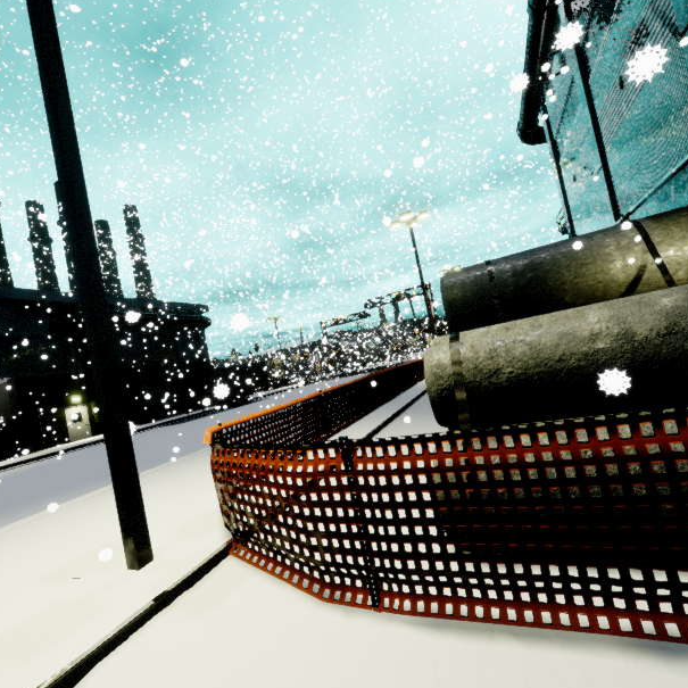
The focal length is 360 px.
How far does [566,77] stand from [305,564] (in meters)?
23.5

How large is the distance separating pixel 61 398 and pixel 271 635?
1184 inches

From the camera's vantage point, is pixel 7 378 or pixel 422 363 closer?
pixel 422 363

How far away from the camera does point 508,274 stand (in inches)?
355

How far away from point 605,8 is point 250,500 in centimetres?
1870

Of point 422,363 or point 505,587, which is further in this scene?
point 422,363

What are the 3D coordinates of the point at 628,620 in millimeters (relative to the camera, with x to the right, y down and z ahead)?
(1646, 1602, 2094)

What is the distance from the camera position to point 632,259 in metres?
7.23

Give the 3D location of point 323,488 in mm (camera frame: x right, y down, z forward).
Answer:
(-152, 1083, 2698)

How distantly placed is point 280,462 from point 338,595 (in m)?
1.12

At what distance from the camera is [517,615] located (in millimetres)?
2190

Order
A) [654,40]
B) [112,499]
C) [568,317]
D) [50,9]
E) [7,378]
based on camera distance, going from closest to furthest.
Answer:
[568,317]
[50,9]
[112,499]
[654,40]
[7,378]

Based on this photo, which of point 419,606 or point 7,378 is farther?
point 7,378

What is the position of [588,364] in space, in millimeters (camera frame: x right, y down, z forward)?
(2018, 173, 3021)

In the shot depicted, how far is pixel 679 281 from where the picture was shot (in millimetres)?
7832

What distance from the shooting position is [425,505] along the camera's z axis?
237 centimetres

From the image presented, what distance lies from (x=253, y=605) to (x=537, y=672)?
2.07 meters

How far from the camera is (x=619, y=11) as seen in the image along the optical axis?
11574 millimetres

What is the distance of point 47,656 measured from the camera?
2538 mm

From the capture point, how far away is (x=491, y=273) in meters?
9.21

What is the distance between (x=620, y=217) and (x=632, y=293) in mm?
9087

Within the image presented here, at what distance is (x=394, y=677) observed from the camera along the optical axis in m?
2.01

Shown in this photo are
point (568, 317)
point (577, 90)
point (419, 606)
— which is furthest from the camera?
point (577, 90)
